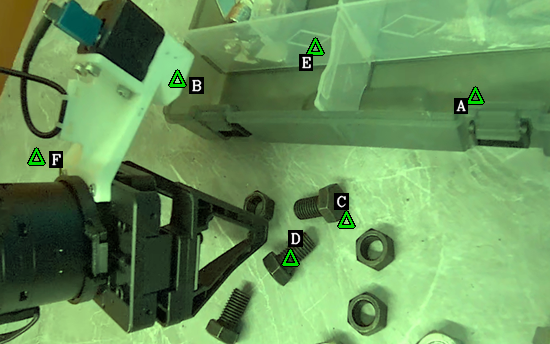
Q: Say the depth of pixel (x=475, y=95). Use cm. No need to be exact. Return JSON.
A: {"answer_cm": 25}
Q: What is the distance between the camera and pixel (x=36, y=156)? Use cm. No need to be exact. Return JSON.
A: {"answer_cm": 54}
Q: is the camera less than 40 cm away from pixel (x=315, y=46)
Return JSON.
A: {"answer": true}
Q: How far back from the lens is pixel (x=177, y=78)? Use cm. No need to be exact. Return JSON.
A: {"answer_cm": 22}
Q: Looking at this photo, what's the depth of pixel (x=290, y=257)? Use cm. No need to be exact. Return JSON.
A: {"answer_cm": 27}
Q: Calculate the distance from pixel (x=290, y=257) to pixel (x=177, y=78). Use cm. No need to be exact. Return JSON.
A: {"answer_cm": 12}
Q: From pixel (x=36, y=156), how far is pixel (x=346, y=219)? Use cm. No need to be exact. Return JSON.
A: {"answer_cm": 45}
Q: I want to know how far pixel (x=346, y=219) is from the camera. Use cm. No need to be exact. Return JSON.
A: {"answer_cm": 27}
